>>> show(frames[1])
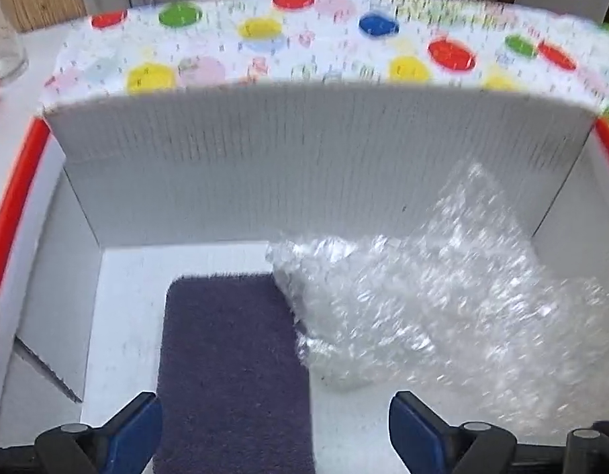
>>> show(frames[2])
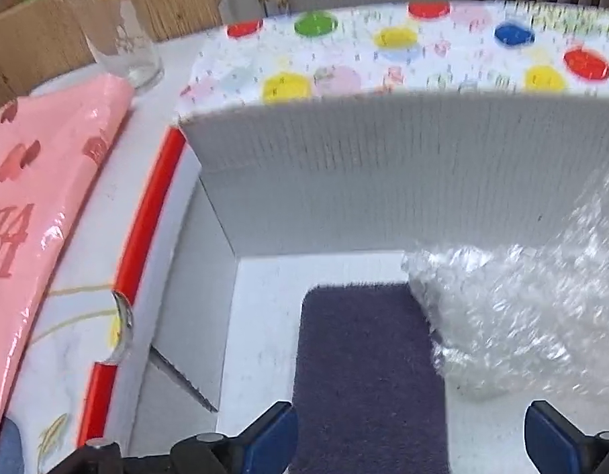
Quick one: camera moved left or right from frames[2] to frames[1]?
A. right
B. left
A
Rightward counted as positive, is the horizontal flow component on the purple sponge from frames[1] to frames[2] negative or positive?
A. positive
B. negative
A
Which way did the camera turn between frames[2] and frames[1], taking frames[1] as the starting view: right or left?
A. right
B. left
B
